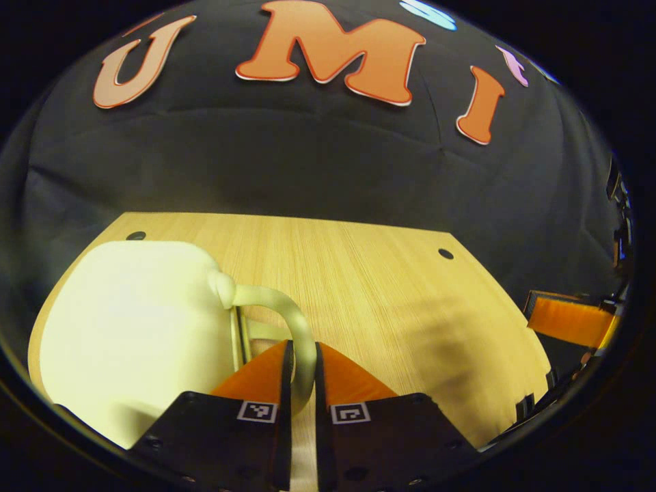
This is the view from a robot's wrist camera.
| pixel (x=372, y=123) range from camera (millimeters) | 441 |
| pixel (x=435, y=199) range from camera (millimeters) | 643 |
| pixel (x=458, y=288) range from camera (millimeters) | 527 |
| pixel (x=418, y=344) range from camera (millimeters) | 353 |
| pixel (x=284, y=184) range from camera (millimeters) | 532 |
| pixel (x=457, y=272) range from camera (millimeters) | 588 |
